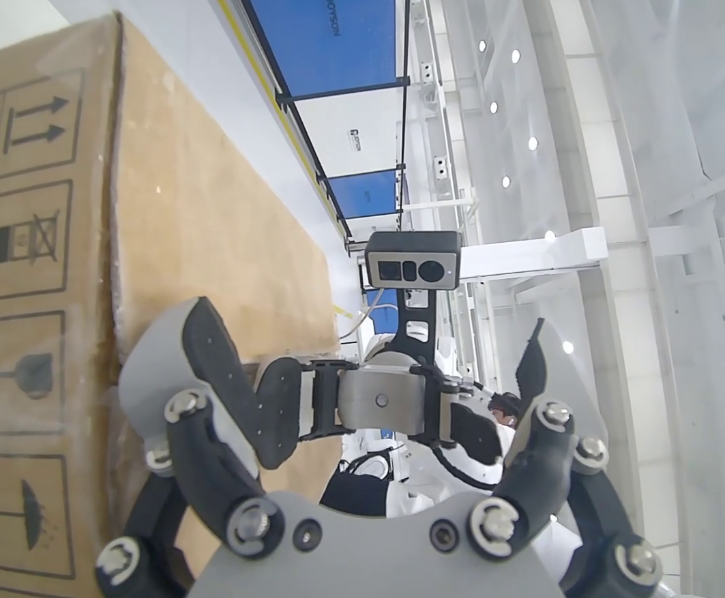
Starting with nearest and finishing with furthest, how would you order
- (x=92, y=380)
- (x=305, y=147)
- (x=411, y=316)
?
(x=92, y=380) < (x=411, y=316) < (x=305, y=147)

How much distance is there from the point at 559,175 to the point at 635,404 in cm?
431.6

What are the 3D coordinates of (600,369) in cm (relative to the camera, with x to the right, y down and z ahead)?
(421.3, 124.7, 547.5)

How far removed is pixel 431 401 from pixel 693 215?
6.080 meters

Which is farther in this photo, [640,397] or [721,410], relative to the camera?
[640,397]

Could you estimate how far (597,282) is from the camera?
5654 millimetres

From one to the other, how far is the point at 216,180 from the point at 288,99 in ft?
10.279

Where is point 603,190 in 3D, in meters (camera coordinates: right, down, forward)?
(3.907, -1.772, 5.054)

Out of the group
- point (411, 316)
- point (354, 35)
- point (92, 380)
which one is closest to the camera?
point (92, 380)

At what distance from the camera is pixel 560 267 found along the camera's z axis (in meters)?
5.689

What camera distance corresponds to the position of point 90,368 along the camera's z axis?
87 mm

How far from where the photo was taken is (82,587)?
78mm

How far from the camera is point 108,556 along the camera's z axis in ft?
0.209

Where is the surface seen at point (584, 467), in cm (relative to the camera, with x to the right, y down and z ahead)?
(5.1, 3.9, 7.0)

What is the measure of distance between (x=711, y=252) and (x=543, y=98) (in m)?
4.439

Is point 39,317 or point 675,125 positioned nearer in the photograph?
point 39,317

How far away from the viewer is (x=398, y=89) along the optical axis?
2.706 meters

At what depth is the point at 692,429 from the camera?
162.27 inches

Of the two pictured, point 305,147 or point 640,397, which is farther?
point 640,397

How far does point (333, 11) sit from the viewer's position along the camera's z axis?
2.072m

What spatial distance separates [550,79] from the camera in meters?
6.201

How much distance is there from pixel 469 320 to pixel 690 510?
4.845 metres

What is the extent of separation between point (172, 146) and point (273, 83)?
3.103m
